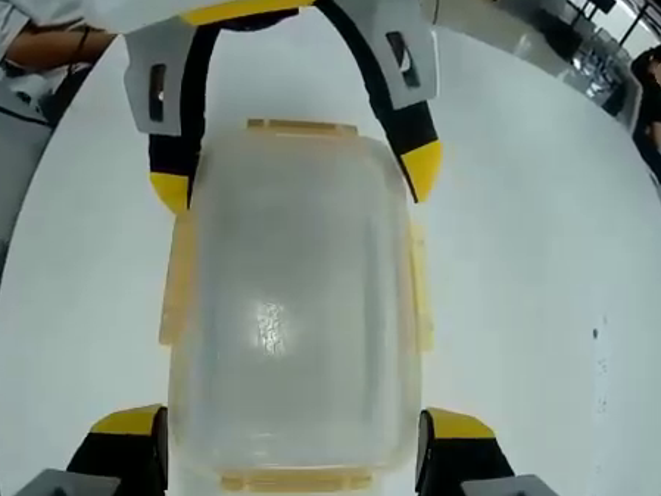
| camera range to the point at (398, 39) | 96 millimetres |
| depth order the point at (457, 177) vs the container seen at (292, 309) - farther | The point at (457, 177) |
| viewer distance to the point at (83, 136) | 223 millimetres |
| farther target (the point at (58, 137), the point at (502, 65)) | The point at (502, 65) |
